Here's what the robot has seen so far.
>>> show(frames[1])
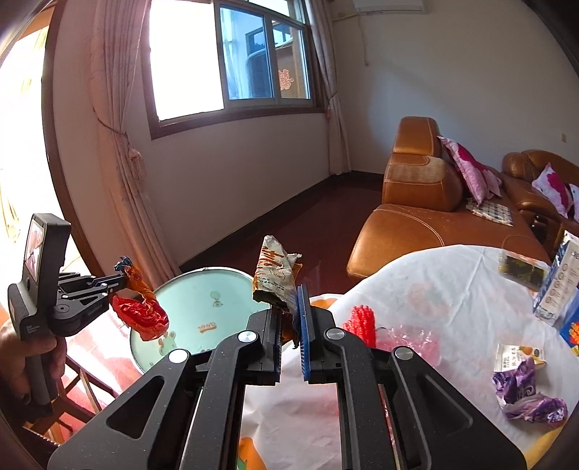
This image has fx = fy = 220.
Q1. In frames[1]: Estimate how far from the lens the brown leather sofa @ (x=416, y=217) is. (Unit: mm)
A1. ~868 millimetres

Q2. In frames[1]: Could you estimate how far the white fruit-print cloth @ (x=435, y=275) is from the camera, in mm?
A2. ~272 millimetres

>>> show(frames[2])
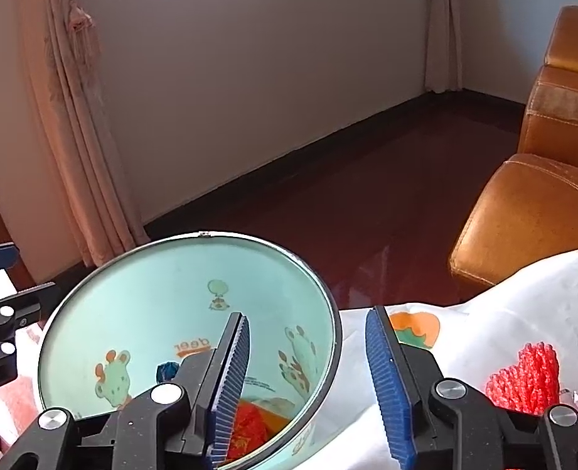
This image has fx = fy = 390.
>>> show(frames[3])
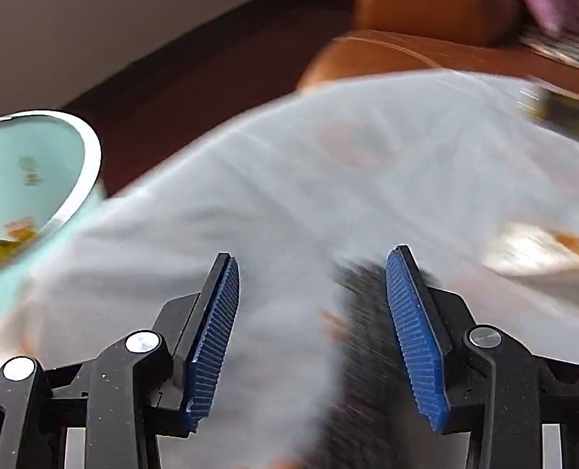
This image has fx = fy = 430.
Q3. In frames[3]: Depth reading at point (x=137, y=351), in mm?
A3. ~75 millimetres

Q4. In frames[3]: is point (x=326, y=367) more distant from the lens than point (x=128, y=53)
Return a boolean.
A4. false

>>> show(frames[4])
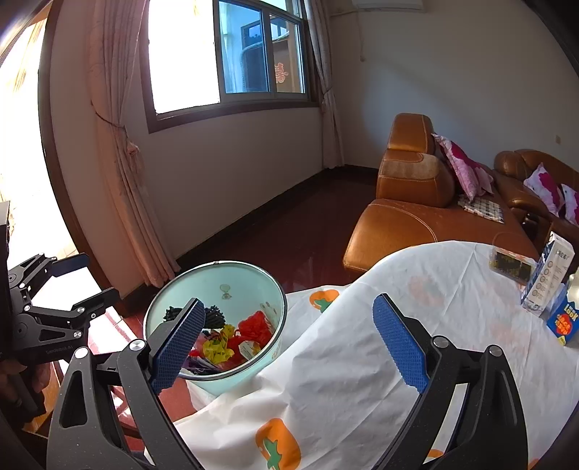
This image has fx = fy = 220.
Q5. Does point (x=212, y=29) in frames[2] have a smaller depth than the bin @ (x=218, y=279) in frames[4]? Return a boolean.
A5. false

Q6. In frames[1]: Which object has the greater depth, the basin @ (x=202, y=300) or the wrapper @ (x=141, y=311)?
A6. the basin

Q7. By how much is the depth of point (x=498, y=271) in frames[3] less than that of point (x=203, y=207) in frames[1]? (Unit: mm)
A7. 1071 millimetres

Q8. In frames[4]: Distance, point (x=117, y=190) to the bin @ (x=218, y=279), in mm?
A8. ~762 millimetres

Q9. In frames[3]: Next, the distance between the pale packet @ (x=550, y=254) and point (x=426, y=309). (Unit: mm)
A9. ~186 millimetres

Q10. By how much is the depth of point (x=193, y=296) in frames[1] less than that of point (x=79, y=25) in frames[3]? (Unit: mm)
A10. 868 millimetres

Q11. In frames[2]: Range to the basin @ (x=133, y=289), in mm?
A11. ~329 millimetres

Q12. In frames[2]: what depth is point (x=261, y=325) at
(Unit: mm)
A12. ~374 millimetres

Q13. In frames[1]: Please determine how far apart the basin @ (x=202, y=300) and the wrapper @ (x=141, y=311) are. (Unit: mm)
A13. ~186 millimetres

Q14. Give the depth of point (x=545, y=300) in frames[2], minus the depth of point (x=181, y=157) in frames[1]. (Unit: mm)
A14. -877 millimetres

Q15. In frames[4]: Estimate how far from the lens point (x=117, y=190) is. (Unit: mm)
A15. ~756 millimetres

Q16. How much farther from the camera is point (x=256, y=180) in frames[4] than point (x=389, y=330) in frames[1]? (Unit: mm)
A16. 1472 millimetres

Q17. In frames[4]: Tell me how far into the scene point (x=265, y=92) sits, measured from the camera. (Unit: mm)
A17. ~1555 millimetres

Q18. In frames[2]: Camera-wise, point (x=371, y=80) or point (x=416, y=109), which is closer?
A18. point (x=371, y=80)

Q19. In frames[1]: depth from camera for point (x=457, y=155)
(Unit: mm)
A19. ~986 millimetres

